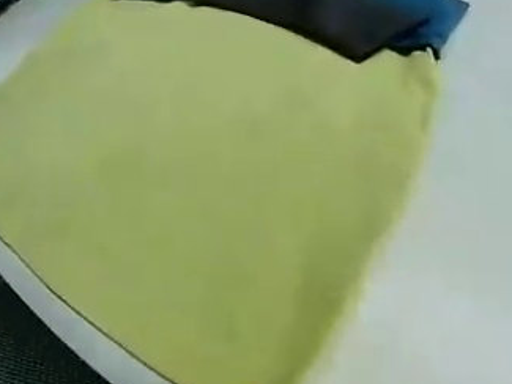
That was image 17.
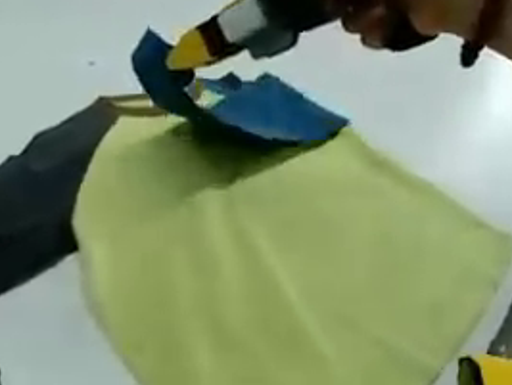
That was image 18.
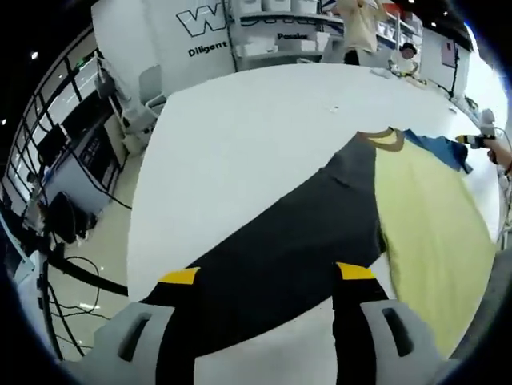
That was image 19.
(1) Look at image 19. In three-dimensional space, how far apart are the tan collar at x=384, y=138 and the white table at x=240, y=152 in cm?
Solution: The distance is about 29 centimetres.
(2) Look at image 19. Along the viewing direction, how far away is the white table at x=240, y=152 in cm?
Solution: It's 28 centimetres away.
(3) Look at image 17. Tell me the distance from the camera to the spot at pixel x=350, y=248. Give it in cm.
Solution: I'd estimate 14 centimetres.
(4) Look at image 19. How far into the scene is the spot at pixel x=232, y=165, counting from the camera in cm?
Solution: The depth is 27 centimetres.
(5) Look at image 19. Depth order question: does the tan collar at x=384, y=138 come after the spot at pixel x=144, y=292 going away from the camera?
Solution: yep
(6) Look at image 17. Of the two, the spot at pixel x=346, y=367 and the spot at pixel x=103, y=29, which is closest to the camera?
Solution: That would be the spot at pixel x=346, y=367.
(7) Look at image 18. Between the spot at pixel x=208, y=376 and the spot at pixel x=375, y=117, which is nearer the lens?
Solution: The nearer one is the spot at pixel x=208, y=376.
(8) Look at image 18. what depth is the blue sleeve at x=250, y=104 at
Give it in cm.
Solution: It's roughly 48 centimetres from the lens.
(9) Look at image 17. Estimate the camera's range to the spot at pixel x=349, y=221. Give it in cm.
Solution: Somewhere near 15 centimetres.
